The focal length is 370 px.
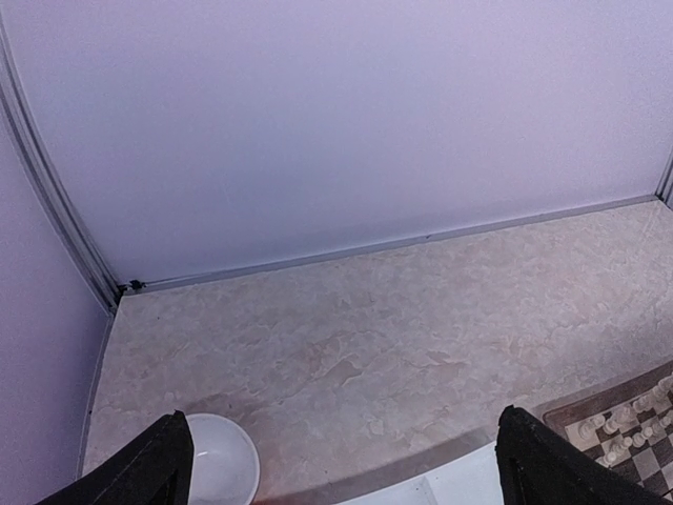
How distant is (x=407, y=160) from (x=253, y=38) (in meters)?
0.269

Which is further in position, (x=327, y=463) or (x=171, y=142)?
(x=171, y=142)

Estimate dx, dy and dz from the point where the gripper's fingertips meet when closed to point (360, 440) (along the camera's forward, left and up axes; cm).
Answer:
(25.4, -2.2, -14.1)

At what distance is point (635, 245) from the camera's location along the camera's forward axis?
0.517 metres

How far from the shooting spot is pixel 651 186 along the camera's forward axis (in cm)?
64.0

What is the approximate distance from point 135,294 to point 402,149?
19.02 inches

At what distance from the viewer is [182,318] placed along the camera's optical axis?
1.622 feet

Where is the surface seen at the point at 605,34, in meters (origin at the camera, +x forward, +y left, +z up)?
(0.411, -0.427, 0.349)

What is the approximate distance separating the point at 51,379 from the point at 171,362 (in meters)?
0.175

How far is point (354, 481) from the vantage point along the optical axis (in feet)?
1.032

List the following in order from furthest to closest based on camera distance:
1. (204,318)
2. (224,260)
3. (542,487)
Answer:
(224,260) > (204,318) > (542,487)

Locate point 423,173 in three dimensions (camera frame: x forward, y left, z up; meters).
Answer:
(0.533, -0.127, 0.118)

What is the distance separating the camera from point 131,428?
36.4cm

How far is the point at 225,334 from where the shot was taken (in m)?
0.469

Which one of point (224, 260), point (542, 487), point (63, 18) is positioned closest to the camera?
point (542, 487)

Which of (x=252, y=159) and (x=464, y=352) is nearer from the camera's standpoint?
(x=464, y=352)

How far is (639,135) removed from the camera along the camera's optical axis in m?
0.545

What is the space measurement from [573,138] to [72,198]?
32.13 inches

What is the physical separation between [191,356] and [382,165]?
36.7 centimetres

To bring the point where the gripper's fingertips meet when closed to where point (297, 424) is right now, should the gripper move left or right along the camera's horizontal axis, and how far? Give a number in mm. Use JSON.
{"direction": "left", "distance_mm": 44}

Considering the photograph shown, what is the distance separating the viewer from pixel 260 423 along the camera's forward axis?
370 millimetres

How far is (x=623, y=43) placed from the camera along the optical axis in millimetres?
421

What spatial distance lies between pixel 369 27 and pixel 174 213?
368 mm

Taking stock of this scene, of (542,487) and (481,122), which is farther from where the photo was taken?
(481,122)

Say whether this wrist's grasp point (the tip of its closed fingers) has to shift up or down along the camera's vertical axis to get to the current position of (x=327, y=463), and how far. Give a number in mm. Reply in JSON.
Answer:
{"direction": "down", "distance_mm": 159}

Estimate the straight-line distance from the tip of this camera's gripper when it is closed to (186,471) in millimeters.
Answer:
49

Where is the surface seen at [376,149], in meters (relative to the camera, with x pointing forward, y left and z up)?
(0.499, -0.054, 0.142)
